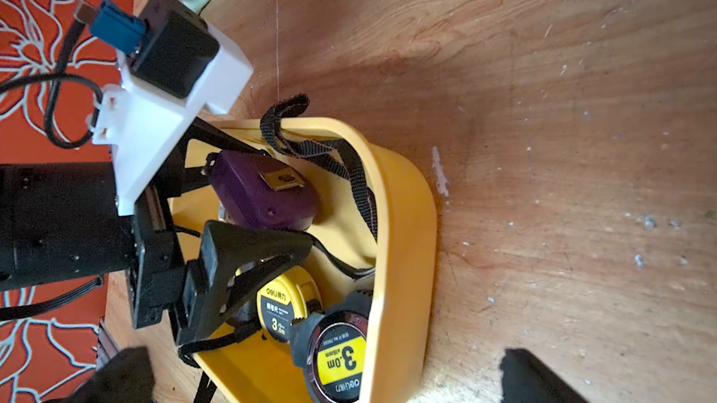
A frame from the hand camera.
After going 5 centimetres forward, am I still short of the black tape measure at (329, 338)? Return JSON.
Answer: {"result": true}
